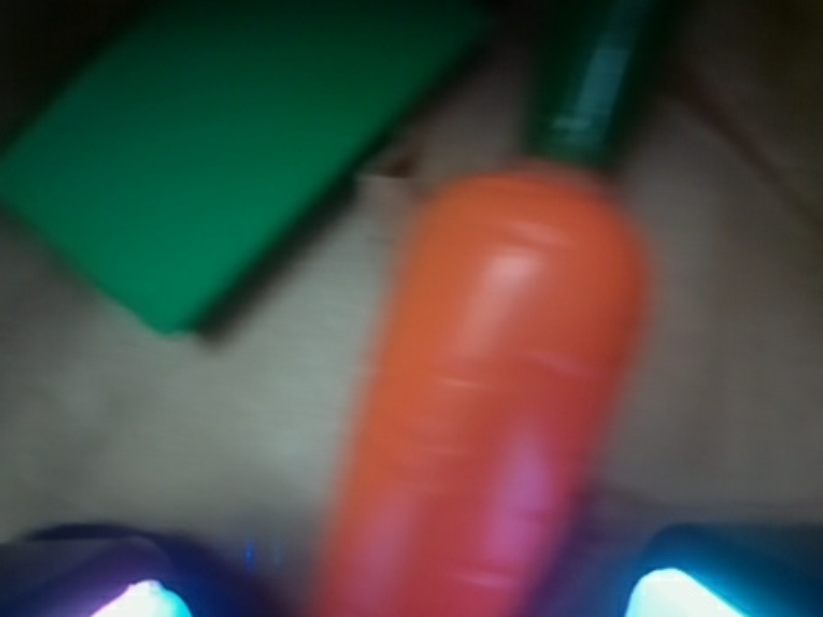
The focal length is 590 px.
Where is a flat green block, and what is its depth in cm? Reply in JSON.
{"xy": [229, 126], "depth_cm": 7.3}
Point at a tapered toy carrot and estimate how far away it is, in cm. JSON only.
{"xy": [480, 476], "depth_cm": 6.4}
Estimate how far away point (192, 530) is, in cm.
8.6
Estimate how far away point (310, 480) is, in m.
0.086
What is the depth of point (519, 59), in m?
0.080
